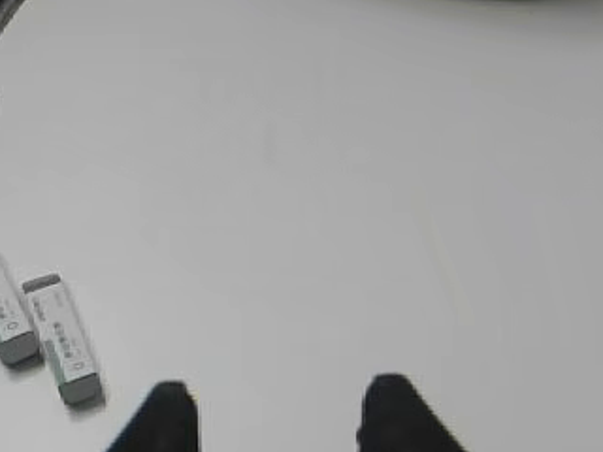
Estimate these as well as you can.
Input: What distance is the spot at pixel (61, 198) from the camera at? Answer in m.
Output: 0.41 metres
Input: the depth at the spot at pixel (464, 108)? Answer in m.
Output: 0.46 metres
Input: i need the depth for the spot at pixel (281, 223)
Answer in m.
Output: 0.41 metres
Input: Camera-to-spot at pixel (353, 193) range? Answer in m.
Output: 0.42 metres
Input: What's the range from the camera to the spot at pixel (281, 46)? Answer in m.
Output: 0.48 metres
Input: Depth to the spot at pixel (562, 134), please. Answer in m.
Output: 0.45 metres
